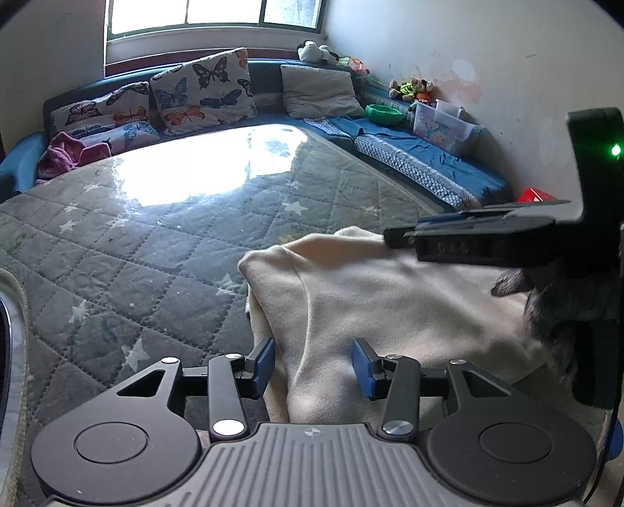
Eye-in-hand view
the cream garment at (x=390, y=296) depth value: 20 centimeters.
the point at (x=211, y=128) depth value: 143 centimeters.
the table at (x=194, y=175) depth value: 34 centimeters.
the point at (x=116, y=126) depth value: 112 centimeters.
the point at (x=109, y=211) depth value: 26 centimeters.
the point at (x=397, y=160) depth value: 139 centimeters.
